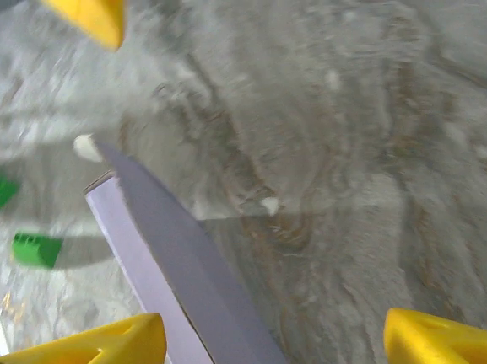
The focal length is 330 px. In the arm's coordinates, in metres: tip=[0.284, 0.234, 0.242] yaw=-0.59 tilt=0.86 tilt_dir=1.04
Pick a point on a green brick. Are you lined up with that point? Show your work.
Green brick: pixel (32, 248)
Going straight down, the gripper lands at: (291, 340)
Offset right in the picture ≈ -0.257 m
Offset up in the picture ≈ 0.089 m
Picture right, in the arm's axes = (cos(yaw), sin(yaw)) = (cos(-0.59), sin(-0.59)) = (0.831, -0.556)
Picture up, in the arm's axes = (-sin(yaw), cos(yaw)) = (0.556, 0.831)
Move = offset right × picture right + offset up × picture up = -0.257 × (0.831, -0.556) + 0.089 × (0.556, 0.831) = (-0.164, 0.217) m
Goal = tip + move = (0.284, 0.234) + (-0.164, 0.217) = (0.120, 0.451) m
Length of the move = √((-0.164)² + 0.217²) = 0.272 m
Lined up (within 0.02 m)? 0.272 ≥ 0.02, so no
